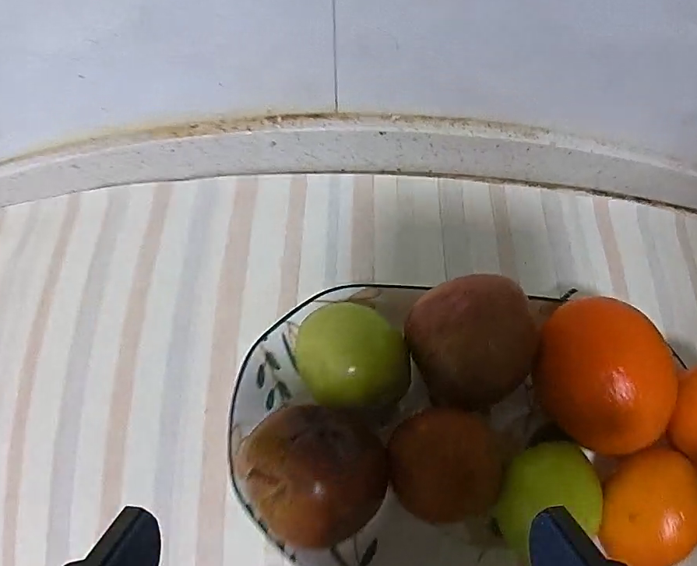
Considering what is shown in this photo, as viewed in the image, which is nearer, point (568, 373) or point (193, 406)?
point (568, 373)

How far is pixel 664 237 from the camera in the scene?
1.039 ft

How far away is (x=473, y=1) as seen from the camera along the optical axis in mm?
219

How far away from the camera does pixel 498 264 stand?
0.300 m

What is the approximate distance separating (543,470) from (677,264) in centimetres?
22.9

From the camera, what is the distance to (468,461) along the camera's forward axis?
0.622 ft

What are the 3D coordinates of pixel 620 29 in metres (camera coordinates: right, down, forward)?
(0.154, -0.156, 0.218)

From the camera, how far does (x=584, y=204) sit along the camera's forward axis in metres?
0.326

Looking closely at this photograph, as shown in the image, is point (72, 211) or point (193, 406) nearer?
point (193, 406)

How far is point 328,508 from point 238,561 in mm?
85

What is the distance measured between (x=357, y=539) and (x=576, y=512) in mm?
108

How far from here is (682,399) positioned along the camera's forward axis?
0.643ft

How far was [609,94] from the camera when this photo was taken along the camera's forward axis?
264 mm

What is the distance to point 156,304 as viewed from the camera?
0.286 m

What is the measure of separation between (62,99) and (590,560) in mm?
355

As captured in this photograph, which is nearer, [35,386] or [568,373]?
[568,373]

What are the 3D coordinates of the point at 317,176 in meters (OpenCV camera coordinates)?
(-0.021, -0.076, 0.331)

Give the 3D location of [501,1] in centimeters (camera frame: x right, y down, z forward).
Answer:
(8.0, -15.6, 21.7)

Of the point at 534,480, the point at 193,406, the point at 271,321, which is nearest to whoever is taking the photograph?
the point at 534,480

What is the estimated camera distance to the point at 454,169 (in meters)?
0.328

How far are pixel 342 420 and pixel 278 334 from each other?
69 millimetres

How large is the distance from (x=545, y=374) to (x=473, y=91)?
0.179 meters

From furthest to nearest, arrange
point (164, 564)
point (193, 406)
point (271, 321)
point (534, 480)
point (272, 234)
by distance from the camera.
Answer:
point (272, 234) → point (271, 321) → point (193, 406) → point (164, 564) → point (534, 480)
